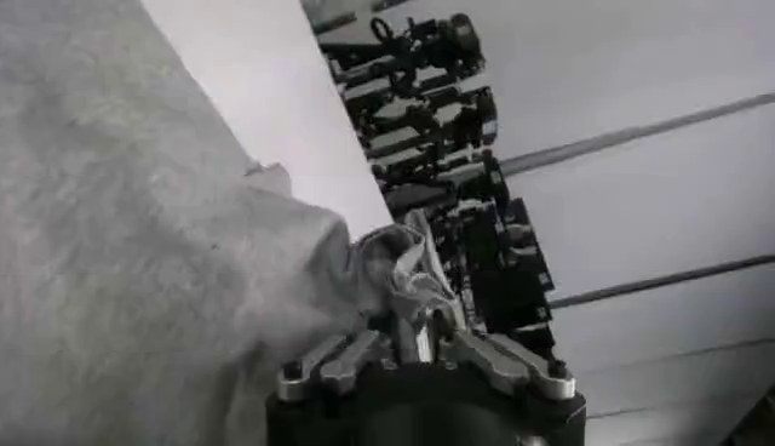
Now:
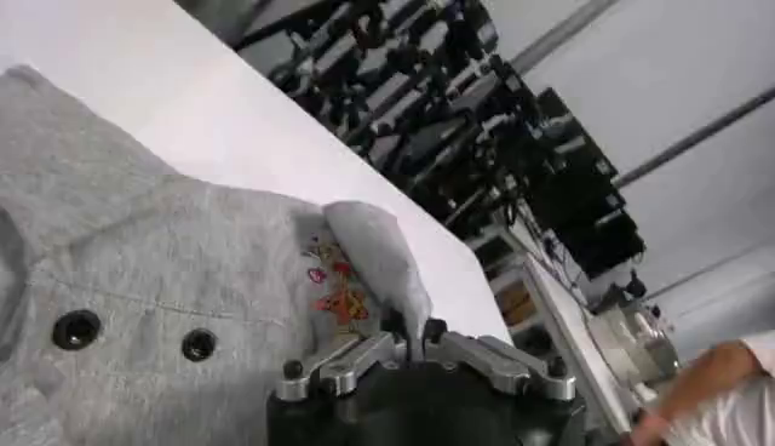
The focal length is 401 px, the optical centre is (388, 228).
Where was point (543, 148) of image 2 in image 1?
[501, 244]
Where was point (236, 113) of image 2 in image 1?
[308, 81]
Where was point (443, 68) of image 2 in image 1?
[446, 141]
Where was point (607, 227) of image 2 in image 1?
[530, 336]
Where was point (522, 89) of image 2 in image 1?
[502, 185]
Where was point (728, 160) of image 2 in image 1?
[641, 319]
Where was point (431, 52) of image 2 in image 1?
[441, 124]
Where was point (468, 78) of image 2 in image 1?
[460, 158]
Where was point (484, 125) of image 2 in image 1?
[461, 202]
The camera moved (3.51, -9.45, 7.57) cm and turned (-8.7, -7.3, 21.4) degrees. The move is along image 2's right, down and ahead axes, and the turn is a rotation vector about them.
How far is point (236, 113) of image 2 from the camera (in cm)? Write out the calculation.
In image 1: (308, 81)
Lens distortion: small
Corrected for the turn = (308, 81) rotated by (8.7, 7.3, -21.4) degrees = (295, 46)
Parallax in y = 46 - 113 = -67 px
Pixels from centre = 46 - 228 = -182 px
Depth = (focal length * move down - pixels from centre * move ahead) / parallax = (401 * (-9.45) - (-182) * 7.57) / (-67) = (-3789.45 - (-1377.74)) / (-67) = -2411.71 / (-67) = 36.0 cm
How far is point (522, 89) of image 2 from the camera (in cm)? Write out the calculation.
In image 1: (502, 185)
Lens distortion: small
Corrected for the turn = (502, 185) rotated by (8.7, 7.3, -21.4) degrees = (526, 68)
Parallax in y = 68 - 89 = -21 px
Pixels from centre = 68 - 228 = -160 px
Depth = (focal length * move down - pixels from centre * move ahead) / parallax = (401 * (-9.45) - (-160) * 7.57) / (-21) = (-3789.45 - (-1211.2)) / (-21) = -2578.25 / (-21) = 122.8 cm
